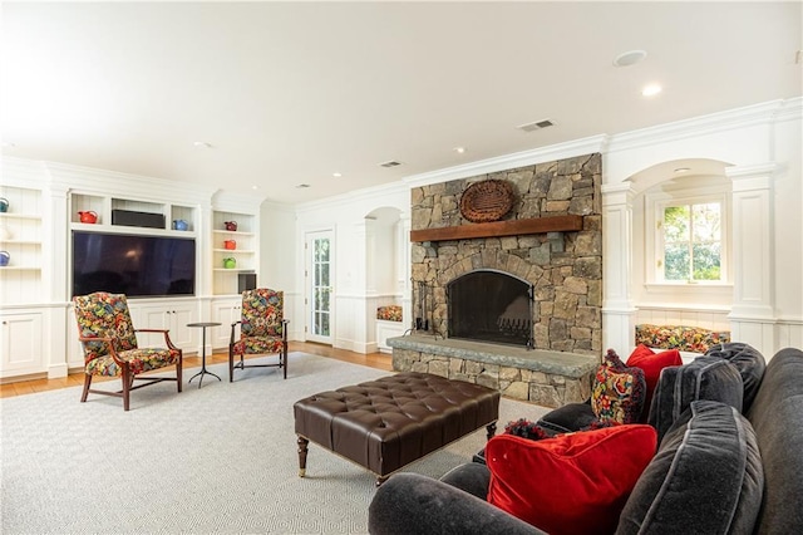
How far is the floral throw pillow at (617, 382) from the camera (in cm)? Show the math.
Edges: (613, 350), (613, 422)
Real span ≈ 33.2 cm
Apparent span = 422 - 350 = 72 px
Focal length ≈ 410 px
Distance from the camera = focal length × real span / apparent span = 410 × 33.2 / 72 = 189.1 cm
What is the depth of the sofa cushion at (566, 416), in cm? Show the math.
Edges: (537, 423), (592, 410)
Real span ≈ 29.6 cm
Apparent span = √((592 - 537)² + (423 - 410)²) = 57 px
Distance from the camera = focal length × real span / apparent span = 410 × 29.6 / 57 = 212.9 cm
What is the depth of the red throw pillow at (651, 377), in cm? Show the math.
Edges: (682, 358), (643, 416)
Real span ≈ 34.5 cm
Apparent span = √((682 - 643)² + (416 - 358)²) = 70 px
Distance from the camera = focal length × real span / apparent span = 410 × 34.5 / 70 = 202.1 cm
